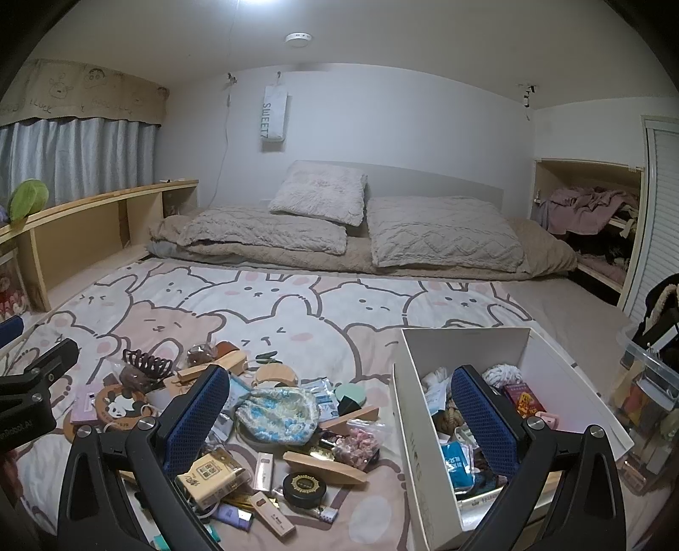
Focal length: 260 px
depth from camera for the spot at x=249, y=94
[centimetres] 101.8 centimetres
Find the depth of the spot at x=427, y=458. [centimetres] 20.4 centimetres
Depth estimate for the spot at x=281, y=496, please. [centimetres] 22.8 centimetres
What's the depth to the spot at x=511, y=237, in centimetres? 94.4 centimetres
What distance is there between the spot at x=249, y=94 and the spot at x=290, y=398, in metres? 1.426 metres
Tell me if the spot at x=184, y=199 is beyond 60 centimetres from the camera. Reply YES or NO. YES
